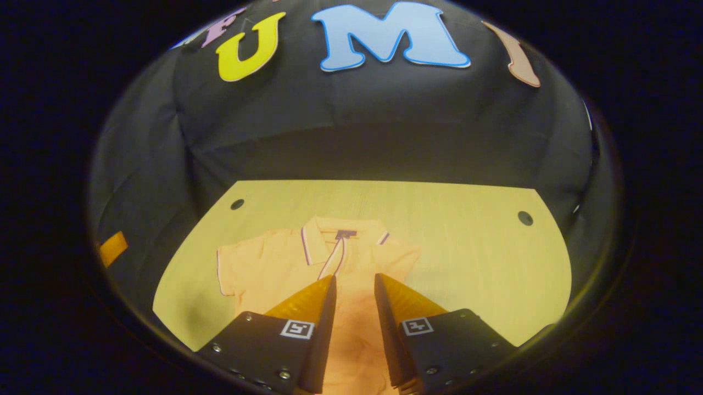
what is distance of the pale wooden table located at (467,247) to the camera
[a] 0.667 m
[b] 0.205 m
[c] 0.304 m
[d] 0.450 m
[c]
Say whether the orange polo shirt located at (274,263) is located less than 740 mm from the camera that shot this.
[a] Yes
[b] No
[a]
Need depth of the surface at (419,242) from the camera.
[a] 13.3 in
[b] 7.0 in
[a]
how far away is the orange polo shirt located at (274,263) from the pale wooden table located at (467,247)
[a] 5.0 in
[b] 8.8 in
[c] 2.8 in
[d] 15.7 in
[d]
